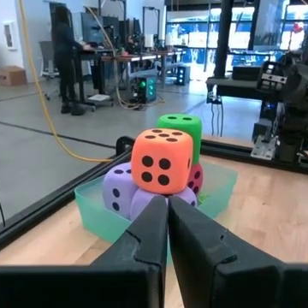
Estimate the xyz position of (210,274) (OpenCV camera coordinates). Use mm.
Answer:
(13, 28, 64)

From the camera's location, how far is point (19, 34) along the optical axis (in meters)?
5.556

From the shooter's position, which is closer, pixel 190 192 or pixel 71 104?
pixel 190 192

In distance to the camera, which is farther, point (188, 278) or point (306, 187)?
point (306, 187)

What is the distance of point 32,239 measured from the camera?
432 mm

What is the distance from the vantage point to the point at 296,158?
0.705 meters

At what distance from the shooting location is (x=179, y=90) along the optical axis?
5346mm

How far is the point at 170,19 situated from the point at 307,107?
5016 millimetres

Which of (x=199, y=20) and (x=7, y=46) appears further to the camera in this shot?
(x=7, y=46)

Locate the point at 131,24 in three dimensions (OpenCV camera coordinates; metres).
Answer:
(-0.400, -2.253, 4.802)

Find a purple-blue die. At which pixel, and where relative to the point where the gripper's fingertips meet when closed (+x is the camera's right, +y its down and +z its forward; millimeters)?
(119, 188), offset (-62, 37, 345)

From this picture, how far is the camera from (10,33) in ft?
18.320

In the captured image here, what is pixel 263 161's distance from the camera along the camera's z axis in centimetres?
72.5

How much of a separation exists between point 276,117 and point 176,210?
671 mm

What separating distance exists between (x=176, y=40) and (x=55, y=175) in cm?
378.4

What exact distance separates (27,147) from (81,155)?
2.174 ft

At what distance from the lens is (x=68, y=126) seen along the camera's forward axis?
11.993 feet

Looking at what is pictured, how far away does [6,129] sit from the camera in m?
3.461
